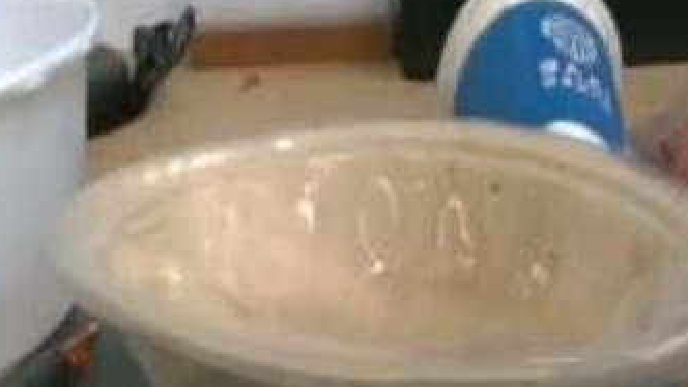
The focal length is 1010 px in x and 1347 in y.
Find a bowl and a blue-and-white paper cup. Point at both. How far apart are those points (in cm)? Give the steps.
Bowl: pixel (394, 319), depth ≈ 34.0 cm
Blue-and-white paper cup: pixel (531, 46), depth ≈ 42.5 cm
Offset across the image ≈ 10.0 cm
Depth offset = 42.5 − 34.0 = 8.5 cm
Distance = √(offset across the image² + depth offset²) = √(10.0² + 8.5²) = 13.1 cm
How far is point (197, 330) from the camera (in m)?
0.24
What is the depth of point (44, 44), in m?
0.46
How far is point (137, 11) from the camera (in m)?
0.79
